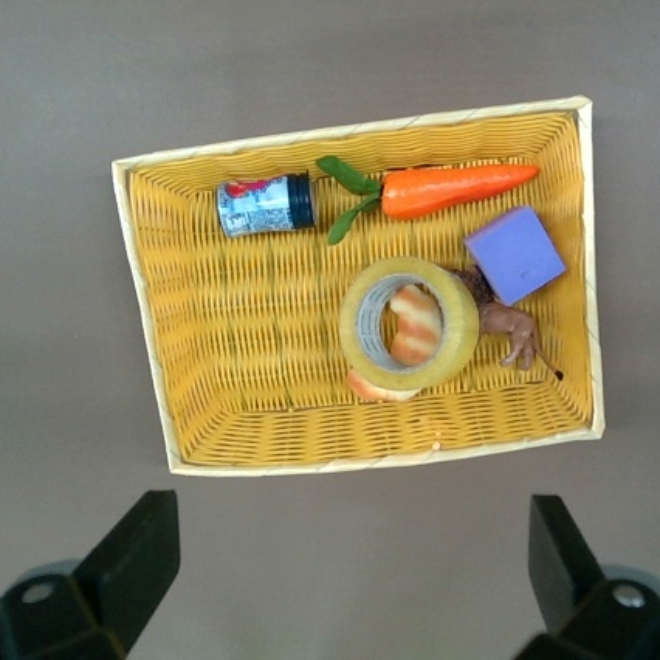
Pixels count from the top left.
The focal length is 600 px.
The yellow basket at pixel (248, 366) — depth? The yellow basket sits about 57.5 cm away.
The tape at pixel (361, 343) — depth? The tape at pixel (361, 343) sits about 50.7 cm away.
The purple cube — depth? The purple cube sits about 49.8 cm away.
how far left right up down to get on the purple cube Slide 10.9 cm right and 5.2 cm up.
